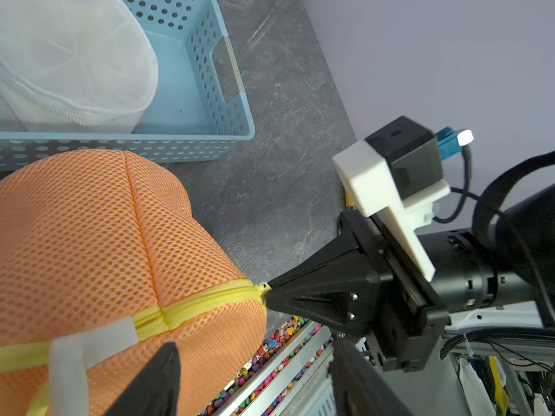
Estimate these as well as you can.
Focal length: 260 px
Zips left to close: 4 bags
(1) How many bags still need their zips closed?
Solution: 4 bags
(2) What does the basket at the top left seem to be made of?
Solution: It seems to be made of plastic.
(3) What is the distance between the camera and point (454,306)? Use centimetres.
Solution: about 18 cm
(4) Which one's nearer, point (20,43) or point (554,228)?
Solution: point (554,228)
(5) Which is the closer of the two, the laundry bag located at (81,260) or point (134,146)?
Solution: the laundry bag located at (81,260)
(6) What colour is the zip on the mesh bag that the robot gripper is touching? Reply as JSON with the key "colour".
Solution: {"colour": "yellow"}
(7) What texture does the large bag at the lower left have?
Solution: A fine mesh with small holes
